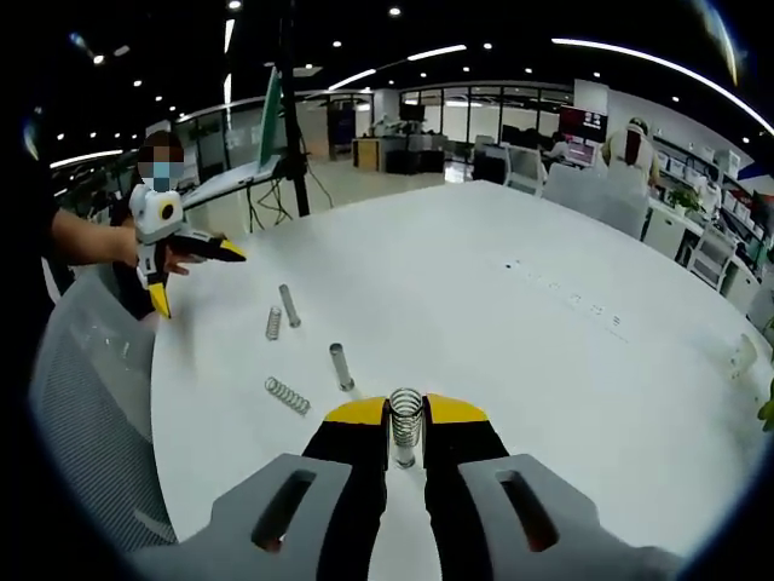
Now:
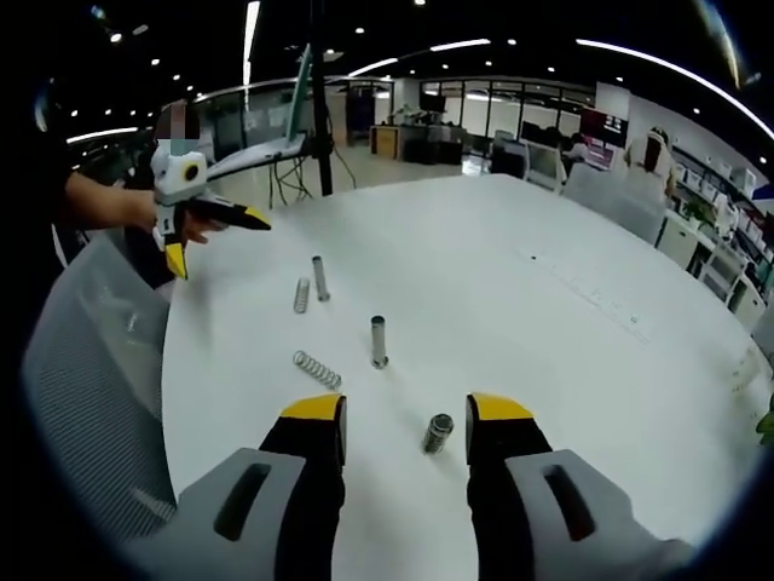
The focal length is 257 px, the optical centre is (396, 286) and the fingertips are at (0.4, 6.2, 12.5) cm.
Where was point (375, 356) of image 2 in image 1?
[341, 380]
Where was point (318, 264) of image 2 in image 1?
[286, 292]
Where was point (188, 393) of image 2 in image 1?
[177, 419]
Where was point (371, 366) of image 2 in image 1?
[339, 389]
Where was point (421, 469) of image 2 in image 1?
[396, 479]
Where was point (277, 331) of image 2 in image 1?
[252, 358]
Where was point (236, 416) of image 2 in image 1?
[219, 440]
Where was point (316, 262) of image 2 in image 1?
[283, 290]
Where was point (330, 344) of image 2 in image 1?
[300, 369]
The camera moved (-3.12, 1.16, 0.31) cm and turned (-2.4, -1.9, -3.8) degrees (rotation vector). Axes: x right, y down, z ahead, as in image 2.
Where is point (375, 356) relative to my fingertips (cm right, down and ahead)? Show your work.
Match in image 1: (341, 380)
Lens distortion: too large to triangulate
Depth by eye ≈ 23.4 cm
Right of the camera ≈ -2.0 cm
Down from the camera ≈ 6.5 cm
From the fingertips = (right, down, depth) - fingertips = (-2.0, 6.5, 23.4) - (0.4, 6.2, 12.5) = (-2.4, 0.3, 10.9) cm
Would closing now pinch that exact spot? no
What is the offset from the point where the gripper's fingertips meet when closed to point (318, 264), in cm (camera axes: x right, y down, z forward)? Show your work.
Match in image 1: (286, 292)
Lens distortion: too large to triangulate
Depth by eye ≈ 28.1 cm
Right of the camera ≈ -8.8 cm
Down from the camera ≈ -2.5 cm
From the fingertips = (right, down, depth) - fingertips = (-8.8, -2.5, 28.1) - (0.4, 6.2, 12.5) = (-9.2, -8.7, 15.6) cm
Would closing now pinch that exact spot? no
